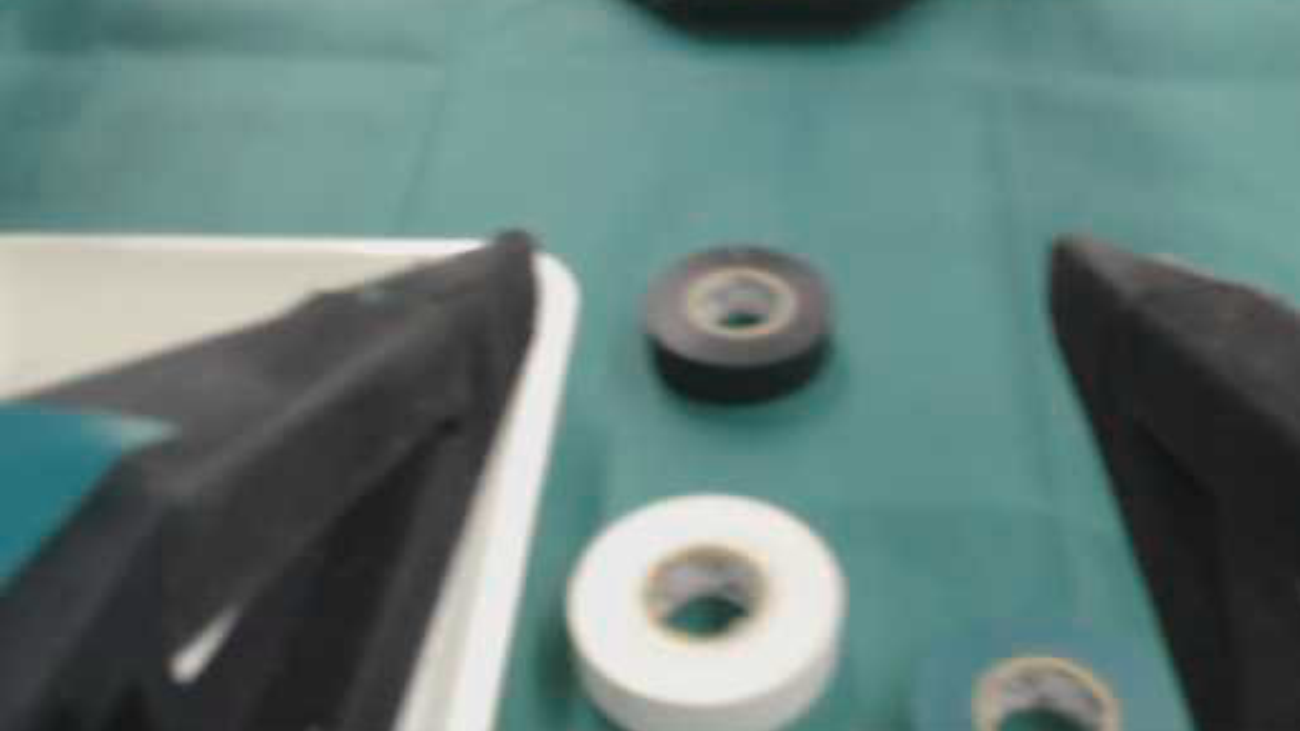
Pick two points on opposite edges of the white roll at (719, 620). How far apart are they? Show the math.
True span ≈ 7.7 cm
Edge pixels: (567, 620), (840, 620)
Span in the image = 840 - 567 = 273 px
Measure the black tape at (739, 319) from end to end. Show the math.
True span ≈ 6.4 cm
Edge pixels: (648, 325), (830, 325)
Span in the image = 830 - 648 = 182 px
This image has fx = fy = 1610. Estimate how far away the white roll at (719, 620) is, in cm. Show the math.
Depth = focal length × true span / span in the image = 1610 × 7.7 / 273 = 45.4 cm
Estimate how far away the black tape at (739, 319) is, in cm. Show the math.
Depth = focal length × true span / span in the image = 1610 × 6.4 / 182 = 56.6 cm
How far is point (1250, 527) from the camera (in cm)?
11.9
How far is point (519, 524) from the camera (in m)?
0.45
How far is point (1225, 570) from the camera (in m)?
0.13
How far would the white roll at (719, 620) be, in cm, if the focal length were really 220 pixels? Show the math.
Depth = focal length × true span / span in the image = 220 × 7.7 / 273 = 6.2 cm
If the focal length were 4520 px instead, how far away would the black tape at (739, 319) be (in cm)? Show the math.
Depth = focal length × true span / span in the image = 4520 × 6.4 / 182 = 158.9 cm
